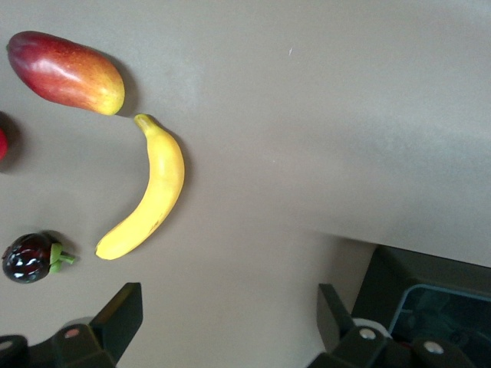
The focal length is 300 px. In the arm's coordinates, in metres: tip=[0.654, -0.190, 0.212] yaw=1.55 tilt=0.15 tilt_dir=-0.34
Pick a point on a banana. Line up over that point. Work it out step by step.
Banana: at (148, 192)
Where the gripper would land: (247, 197)
Gap right in the picture ≈ -0.112 m
Gap up in the picture ≈ 0.017 m
Picture right, in the arm's axes = (cos(yaw), sin(yaw)) = (cos(1.55), sin(1.55)) = (0.021, 1.000)
Picture up, in the arm's axes = (-sin(yaw), cos(yaw)) = (-1.000, 0.021)
Move = gap right × picture right + gap up × picture up = -0.112 × (0.021, 1.000) + 0.017 × (-1.000, 0.021) = (-0.019, -0.112) m
Target = tip + move = (0.654, -0.190) + (-0.019, -0.112) = (0.635, -0.302) m
Length of the move = √((-0.019)² + (-0.112)²) = 0.114 m
Lined up before moving (within 0.02 m)? 0.114 ≥ 0.02, so no
